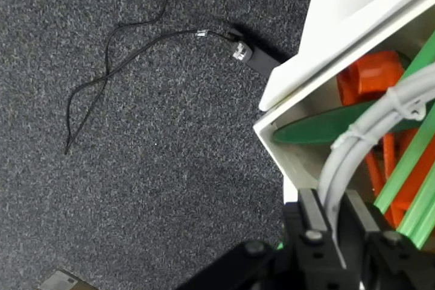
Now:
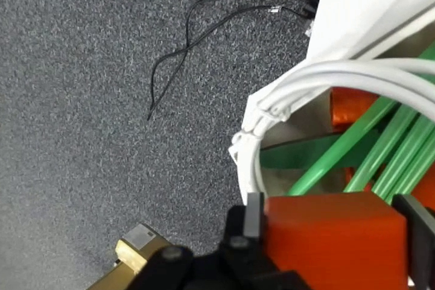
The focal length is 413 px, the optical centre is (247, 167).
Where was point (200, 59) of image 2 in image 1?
[122, 86]
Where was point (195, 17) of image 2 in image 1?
[115, 44]
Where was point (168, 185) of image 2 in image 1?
[89, 224]
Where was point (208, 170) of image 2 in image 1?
[135, 202]
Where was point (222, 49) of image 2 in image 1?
[145, 75]
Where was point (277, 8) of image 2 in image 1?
[204, 32]
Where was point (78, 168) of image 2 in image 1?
out of view
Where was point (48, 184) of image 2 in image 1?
out of view
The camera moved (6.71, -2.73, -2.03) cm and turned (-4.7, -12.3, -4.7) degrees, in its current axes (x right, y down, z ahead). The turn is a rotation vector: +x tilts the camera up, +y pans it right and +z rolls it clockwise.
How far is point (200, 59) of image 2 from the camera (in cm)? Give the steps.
In image 1: (122, 86)
Lens distortion: small
Without the rotation = (122, 86) rotated by (4.7, 12.3, 4.7) degrees = (221, 48)
Disparity in x = 221 - 200 = 21 px
Pixels from centre = 221 - 247 = -26 px
Depth = (focal length · move right - pixels from centre · move ahead) / disparity = (413 · 6.71 - (-26) · (-2.03)) / 21 = (2771.23 - 52.78) / 21 = 2718.45 / 21 = 129.4 cm
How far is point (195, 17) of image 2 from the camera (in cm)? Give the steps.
In image 1: (115, 44)
Lens distortion: small
Without the rotation = (115, 44) rotated by (4.7, 12.3, 4.7) degrees = (217, 5)
Disparity in x = 217 - 195 = 22 px
Pixels from centre = 217 - 247 = -30 px
Depth = (focal length · move right - pixels from centre · move ahead) / disparity = (413 · 6.71 - (-30) · (-2.03)) / 22 = (2771.23 - 60.9) / 22 = 2710.33 / 22 = 123.2 cm
